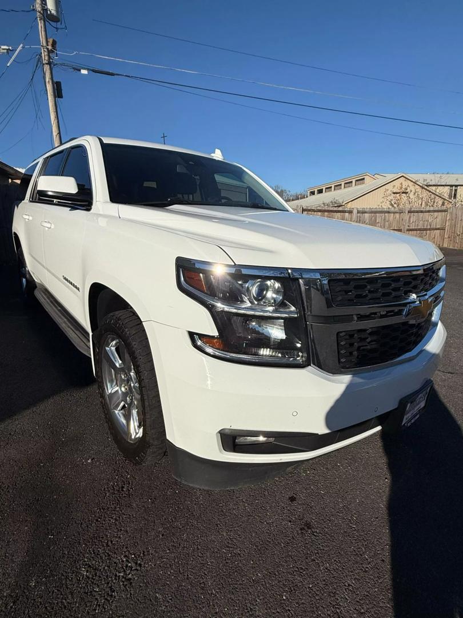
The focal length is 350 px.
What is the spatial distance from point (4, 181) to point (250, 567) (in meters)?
22.3

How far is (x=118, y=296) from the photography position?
2072 mm

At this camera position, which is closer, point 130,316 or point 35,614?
point 35,614

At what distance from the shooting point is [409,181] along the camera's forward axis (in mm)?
31109

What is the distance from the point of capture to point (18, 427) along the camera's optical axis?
2.48 m

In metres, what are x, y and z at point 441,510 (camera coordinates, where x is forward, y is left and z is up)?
(1.88, -1.12, -1.08)

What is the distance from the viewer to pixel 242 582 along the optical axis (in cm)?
150

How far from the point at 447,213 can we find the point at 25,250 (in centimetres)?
1684

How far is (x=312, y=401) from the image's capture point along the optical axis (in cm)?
142

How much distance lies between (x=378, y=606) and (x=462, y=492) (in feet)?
3.11

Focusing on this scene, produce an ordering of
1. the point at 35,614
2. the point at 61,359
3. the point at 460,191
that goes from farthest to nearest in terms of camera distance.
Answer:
the point at 460,191, the point at 61,359, the point at 35,614

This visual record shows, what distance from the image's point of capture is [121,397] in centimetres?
215

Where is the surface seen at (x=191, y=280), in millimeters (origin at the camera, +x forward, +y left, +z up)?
(1451, 164, 117)

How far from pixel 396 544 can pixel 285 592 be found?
2.04 feet

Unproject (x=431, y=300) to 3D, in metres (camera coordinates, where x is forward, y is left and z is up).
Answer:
(1.95, -1.11, 0.05)

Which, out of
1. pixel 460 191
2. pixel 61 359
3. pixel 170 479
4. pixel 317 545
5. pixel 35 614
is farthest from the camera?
pixel 460 191

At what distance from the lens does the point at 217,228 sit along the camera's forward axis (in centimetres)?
174

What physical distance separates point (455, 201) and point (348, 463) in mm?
34140

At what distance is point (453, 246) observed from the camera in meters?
16.1

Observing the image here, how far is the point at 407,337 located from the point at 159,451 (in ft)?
4.56

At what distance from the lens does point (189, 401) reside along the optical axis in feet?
4.72

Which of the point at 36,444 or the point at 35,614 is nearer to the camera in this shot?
the point at 35,614

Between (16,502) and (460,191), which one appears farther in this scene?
(460,191)
